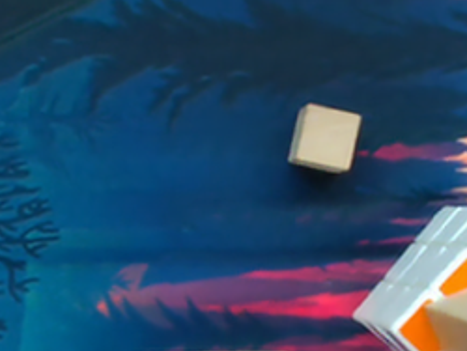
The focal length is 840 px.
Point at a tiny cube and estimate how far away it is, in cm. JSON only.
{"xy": [327, 126], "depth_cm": 29.9}
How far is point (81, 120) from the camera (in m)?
0.314
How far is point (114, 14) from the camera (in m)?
0.313
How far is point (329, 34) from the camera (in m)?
0.319
